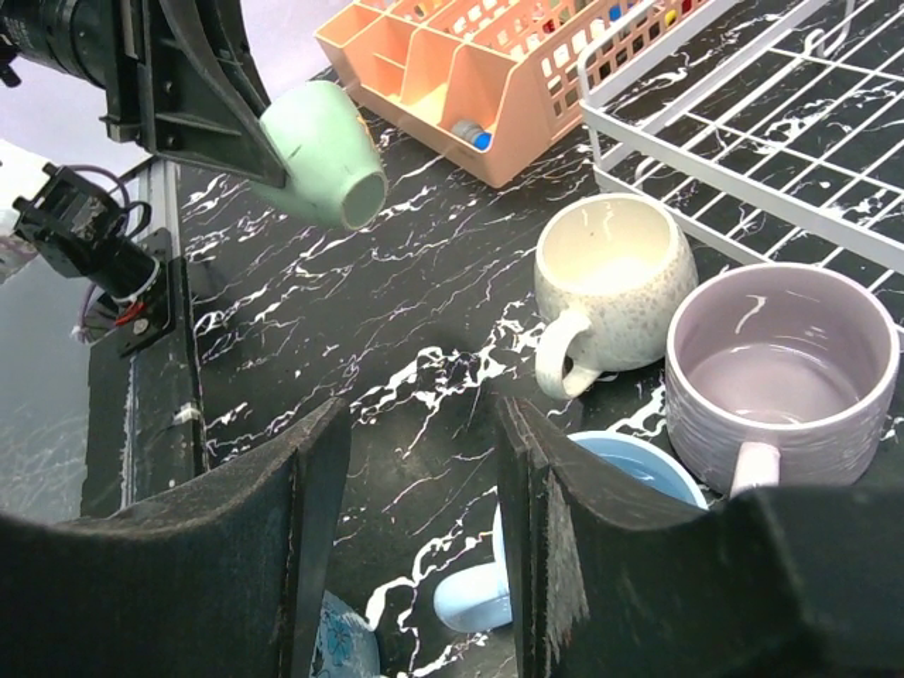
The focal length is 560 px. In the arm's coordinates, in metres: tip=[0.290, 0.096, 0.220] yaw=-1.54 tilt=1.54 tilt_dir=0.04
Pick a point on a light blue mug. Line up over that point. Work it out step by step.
Light blue mug: pixel (472, 603)
Going straight down, the gripper lands at: (569, 587)
Offset right in the picture ≈ -0.032 m
Offset up in the picture ≈ -0.020 m
Picture right, in the arm's axes = (cos(yaw), sin(yaw)) = (cos(-1.54), sin(-1.54)) = (0.031, -1.000)
Picture up, in the arm's axes = (-sin(yaw), cos(yaw)) = (1.000, 0.031)
Move = offset right · picture right + offset up · picture up = -0.032 · (0.031, -1.000) + (-0.020) · (1.000, 0.031) = (-0.021, 0.031) m
Goal = tip + move = (0.290, 0.096) + (-0.021, 0.031) = (0.269, 0.127) m
Distance to move = √((-0.021)² + 0.031²) = 0.037 m
Lined up already (within 0.02 m)? 0.037 ≥ 0.02, so no
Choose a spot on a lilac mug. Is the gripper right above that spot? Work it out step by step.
Lilac mug: pixel (783, 359)
Going straight down, the gripper lands at: (569, 587)
Offset right in the picture ≈ 0.143 m
Offset up in the picture ≈ 0.104 m
Picture right, in the arm's axes = (cos(yaw), sin(yaw)) = (cos(-1.54), sin(-1.54)) = (0.031, -1.000)
Picture up, in the arm's axes = (-sin(yaw), cos(yaw)) = (1.000, 0.031)
Move = offset right · picture right + offset up · picture up = 0.143 · (0.031, -1.000) + 0.104 · (1.000, 0.031) = (0.108, -0.140) m
Goal = tip + move = (0.290, 0.096) + (0.108, -0.140) = (0.398, -0.044) m
Distance to move = √(0.108² + (-0.140)²) = 0.177 m
Lined up (within 0.02 m)? 0.177 ≥ 0.02, so no
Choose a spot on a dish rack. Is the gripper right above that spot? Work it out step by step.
Dish rack: pixel (770, 156)
Going straight down, the gripper lands at: (569, 587)
Offset right in the picture ≈ 0.197 m
Offset up in the picture ≈ 0.279 m
Picture right, in the arm's axes = (cos(yaw), sin(yaw)) = (cos(-1.54), sin(-1.54)) = (0.031, -1.000)
Picture up, in the arm's axes = (-sin(yaw), cos(yaw)) = (1.000, 0.031)
Move = offset right · picture right + offset up · picture up = 0.197 · (0.031, -1.000) + 0.279 · (1.000, 0.031) = (0.285, -0.188) m
Goal = tip + move = (0.290, 0.096) + (0.285, -0.188) = (0.575, -0.092) m
Distance to move = √(0.285² + (-0.188)²) = 0.341 m
Lined up (within 0.02 m)? 0.341 ≥ 0.02, so no
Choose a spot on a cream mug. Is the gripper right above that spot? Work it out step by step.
Cream mug: pixel (613, 267)
Going straight down, the gripper lands at: (569, 587)
Offset right in the picture ≈ 0.064 m
Offset up in the picture ≈ 0.167 m
Picture right, in the arm's axes = (cos(yaw), sin(yaw)) = (cos(-1.54), sin(-1.54)) = (0.031, -1.000)
Picture up, in the arm's axes = (-sin(yaw), cos(yaw)) = (1.000, 0.031)
Move = offset right · picture right + offset up · picture up = 0.064 · (0.031, -1.000) + 0.167 · (1.000, 0.031) = (0.169, -0.059) m
Goal = tip + move = (0.290, 0.096) + (0.169, -0.059) = (0.459, 0.037) m
Distance to move = √(0.169² + (-0.059)²) = 0.179 m
Lined up (within 0.02 m)? 0.179 ≥ 0.02, so no
